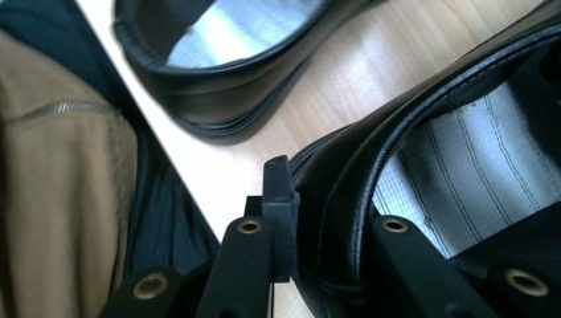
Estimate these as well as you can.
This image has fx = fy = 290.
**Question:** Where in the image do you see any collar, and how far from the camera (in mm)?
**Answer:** [344, 199], 75 mm

